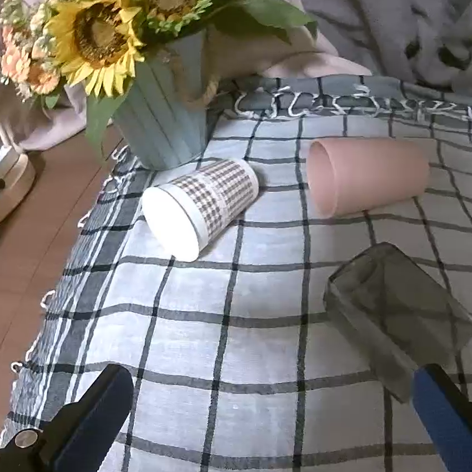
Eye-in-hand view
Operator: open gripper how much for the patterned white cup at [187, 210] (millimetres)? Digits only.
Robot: 59
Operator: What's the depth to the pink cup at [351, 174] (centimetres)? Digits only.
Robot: 27.3
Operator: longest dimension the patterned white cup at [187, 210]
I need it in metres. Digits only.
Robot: 0.108
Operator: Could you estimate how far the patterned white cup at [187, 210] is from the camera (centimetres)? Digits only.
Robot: 26.1
